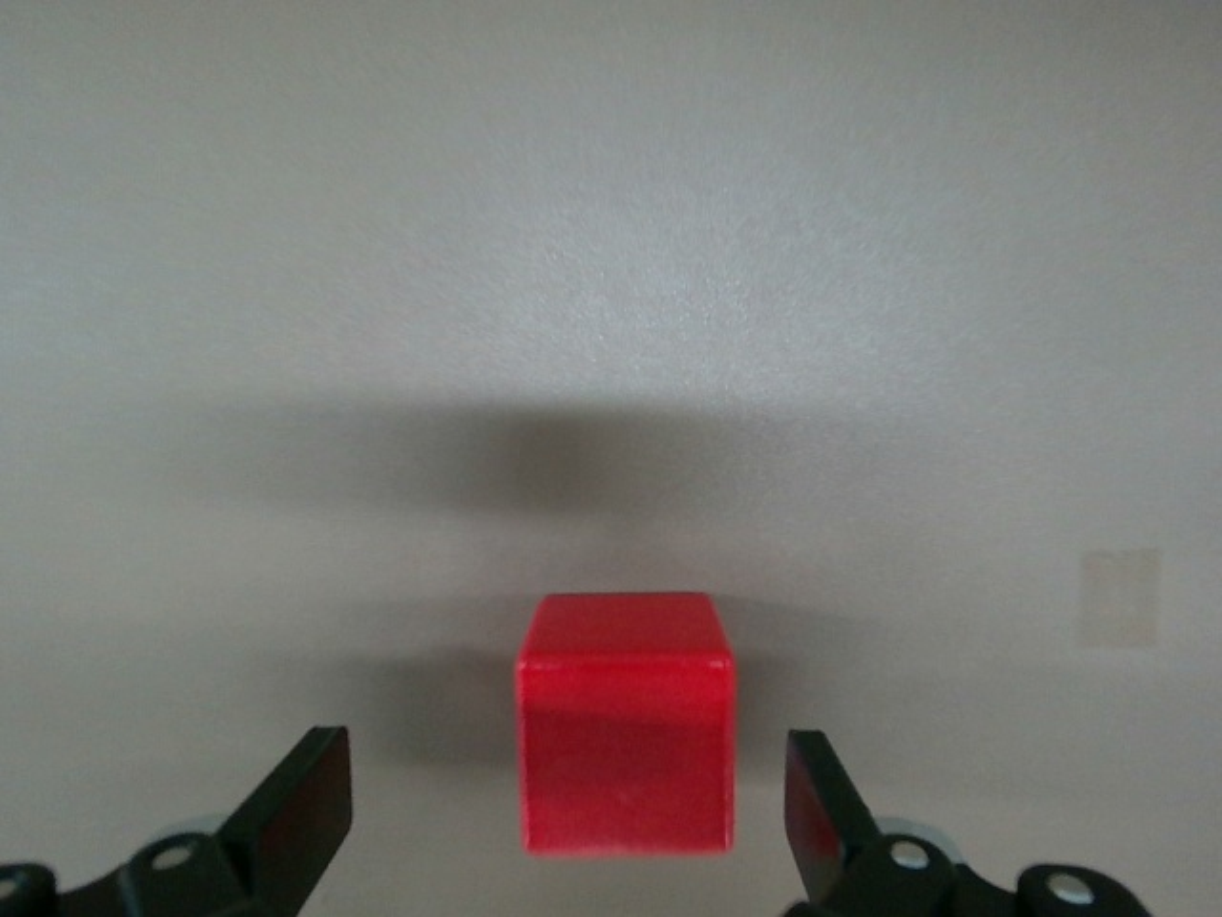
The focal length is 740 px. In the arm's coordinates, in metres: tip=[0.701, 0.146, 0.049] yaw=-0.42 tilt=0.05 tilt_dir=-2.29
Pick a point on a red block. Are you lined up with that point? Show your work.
Red block: pixel (625, 677)
Spot straight below the gripper: (574, 720)
Gap right in the picture ≈ 0.012 m
Gap up in the picture ≈ 0.010 m
Picture right, in the arm's axes = (cos(yaw), sin(yaw)) = (cos(-0.42), sin(-0.42)) = (0.913, -0.408)
Picture up, in the arm's axes = (-sin(yaw), cos(yaw)) = (0.408, 0.913)
Move = gap right · picture right + gap up · picture up = 0.012 · (0.913, -0.408) + 0.010 · (0.408, 0.913) = (0.015, 0.004) m
Target = tip + move = (0.701, 0.146) + (0.015, 0.004) = (0.716, 0.150) m
Length of the move = √(0.015² + 0.004²) = 0.016 m
Lined up (within 0.02 m)? 0.016 < 0.02, so yes
